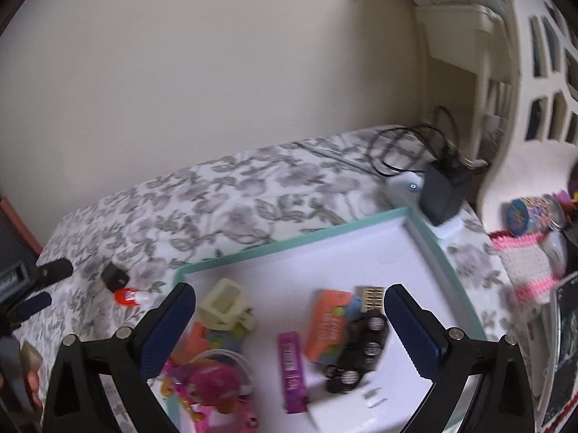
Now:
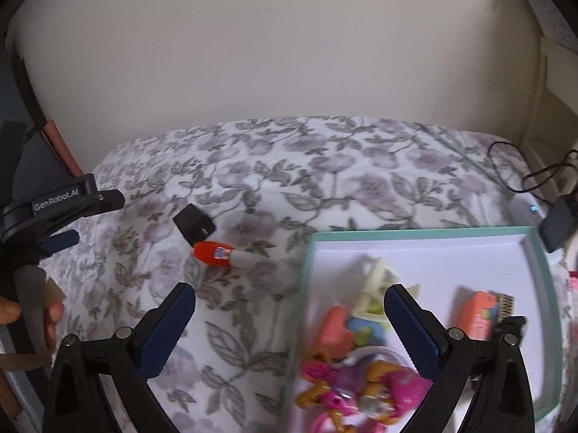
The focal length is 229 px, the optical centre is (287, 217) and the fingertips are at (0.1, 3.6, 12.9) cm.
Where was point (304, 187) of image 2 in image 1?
[187, 230]
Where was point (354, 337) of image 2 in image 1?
[209, 344]
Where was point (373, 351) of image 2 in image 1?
[211, 352]
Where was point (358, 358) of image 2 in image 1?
[196, 359]
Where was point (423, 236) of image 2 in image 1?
[270, 251]
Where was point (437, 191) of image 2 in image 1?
[299, 204]
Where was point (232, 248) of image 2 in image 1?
[138, 290]
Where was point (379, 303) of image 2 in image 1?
[216, 315]
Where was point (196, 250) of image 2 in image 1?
[115, 297]
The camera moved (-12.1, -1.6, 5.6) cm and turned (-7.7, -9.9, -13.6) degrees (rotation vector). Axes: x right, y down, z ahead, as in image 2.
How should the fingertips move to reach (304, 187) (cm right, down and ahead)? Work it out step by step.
Same point in image 1: (187, 230)
Lens distortion: too large to triangulate
Depth by eye: about 31.1 cm
Right of the camera = (x - centre x) * depth / focal length = (304 - 287) * 31.1 / 229 = 2.3 cm
Down from the camera = (y - centre y) * depth / focal length = (187 - 217) * 31.1 / 229 = -4.1 cm
Offset = (right, down, depth) - fingertips = (2.3, -4.1, 31.1) - (0.1, 3.6, 12.9) = (2.2, -7.7, 18.2) cm
If I closed now, would that point be between the fingertips? no
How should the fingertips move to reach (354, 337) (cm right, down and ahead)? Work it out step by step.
Same point in image 1: (209, 344)
Lens distortion: too large to triangulate
Depth by eye: about 16.1 cm
Right of the camera: about 5.4 cm
Down from the camera: about 9.7 cm
Offset = (right, down, depth) - fingertips = (5.4, 9.7, 16.1) - (0.1, 3.6, 12.9) = (5.3, 6.1, 3.2) cm
If I closed now, would that point be between the fingertips? no
